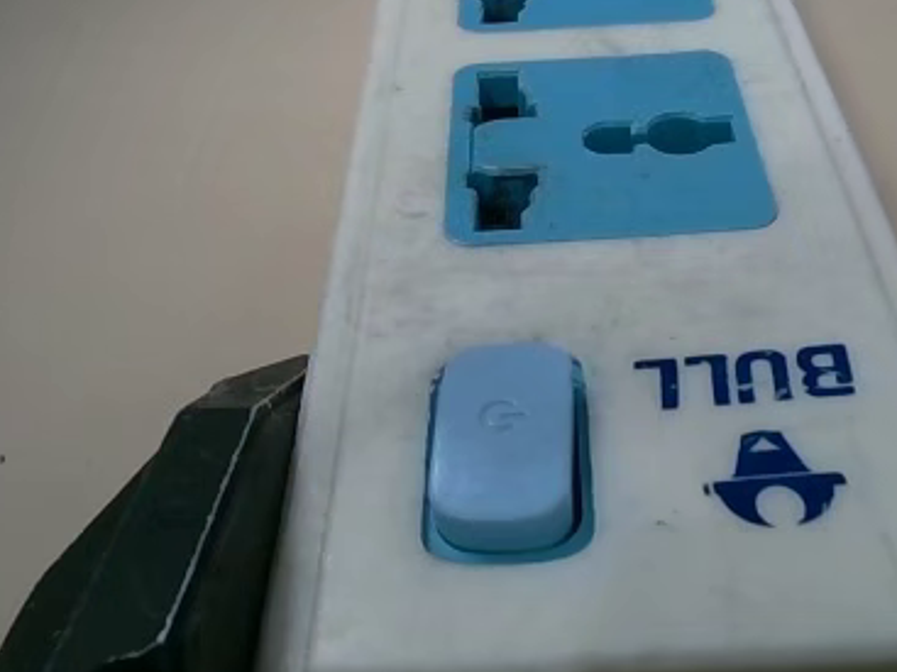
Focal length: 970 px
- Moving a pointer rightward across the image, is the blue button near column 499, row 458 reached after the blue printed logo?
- No.
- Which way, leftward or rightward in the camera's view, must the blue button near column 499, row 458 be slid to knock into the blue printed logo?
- Rightward.
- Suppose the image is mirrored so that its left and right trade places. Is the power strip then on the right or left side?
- Left.
